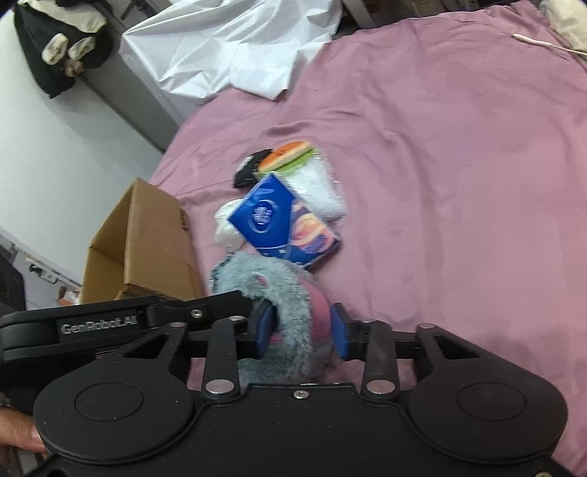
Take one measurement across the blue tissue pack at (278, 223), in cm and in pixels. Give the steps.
Actual size ≈ 7.0 cm
Opposite edges: (248, 193), (316, 261)
Size in pixels = √((316 − 248)² + (261 − 193)²) = 96 px
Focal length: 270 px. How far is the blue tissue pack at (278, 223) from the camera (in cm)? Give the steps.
Distance = focal length × actual size / size in pixels = 270 × 7.0 / 96 = 19.7 cm
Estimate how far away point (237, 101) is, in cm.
48.1
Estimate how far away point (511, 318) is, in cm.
11.8
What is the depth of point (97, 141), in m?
1.118
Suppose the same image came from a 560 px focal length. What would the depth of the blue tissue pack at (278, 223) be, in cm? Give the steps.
Distance = focal length × actual size / size in pixels = 560 × 7.0 / 96 = 40.8 cm
